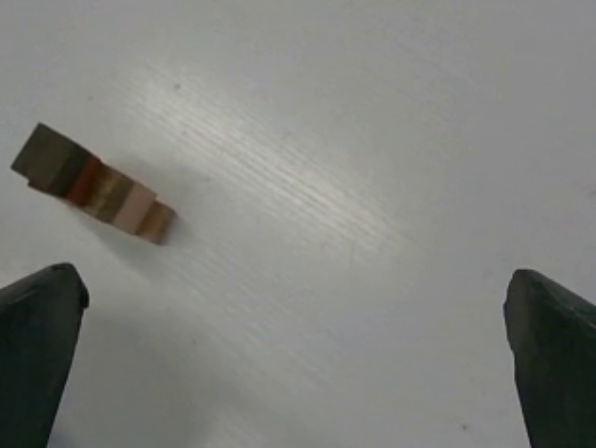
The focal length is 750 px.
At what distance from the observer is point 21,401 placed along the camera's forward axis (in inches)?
4.91

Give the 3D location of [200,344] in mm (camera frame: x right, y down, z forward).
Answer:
(-58, 72, 451)

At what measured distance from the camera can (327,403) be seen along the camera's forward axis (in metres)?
0.426

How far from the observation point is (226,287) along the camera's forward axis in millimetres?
456

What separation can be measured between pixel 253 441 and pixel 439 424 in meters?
0.106

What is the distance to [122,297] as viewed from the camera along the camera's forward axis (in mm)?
470

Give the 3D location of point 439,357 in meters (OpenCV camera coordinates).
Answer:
(0.079, 0.074, 0.417)

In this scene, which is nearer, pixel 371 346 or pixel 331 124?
pixel 371 346

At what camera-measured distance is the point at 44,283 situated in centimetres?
13.5

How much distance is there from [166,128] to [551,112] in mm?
243

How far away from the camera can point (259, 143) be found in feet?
1.549

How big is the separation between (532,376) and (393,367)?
29.6 centimetres

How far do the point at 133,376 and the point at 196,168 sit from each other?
0.134 meters

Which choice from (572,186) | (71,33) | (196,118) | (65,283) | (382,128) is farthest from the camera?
(71,33)

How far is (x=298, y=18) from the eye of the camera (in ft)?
1.595

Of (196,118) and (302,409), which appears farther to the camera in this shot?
(196,118)

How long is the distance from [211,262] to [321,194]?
0.261 feet

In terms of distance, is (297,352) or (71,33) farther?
(71,33)

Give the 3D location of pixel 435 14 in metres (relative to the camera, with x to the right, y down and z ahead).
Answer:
(0.087, -0.133, 0.464)

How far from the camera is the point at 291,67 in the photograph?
47.9 cm

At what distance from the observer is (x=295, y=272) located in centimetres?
44.8

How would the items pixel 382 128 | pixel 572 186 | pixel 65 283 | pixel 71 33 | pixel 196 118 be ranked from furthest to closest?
pixel 71 33 → pixel 196 118 → pixel 382 128 → pixel 572 186 → pixel 65 283

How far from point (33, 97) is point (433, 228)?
0.957 feet
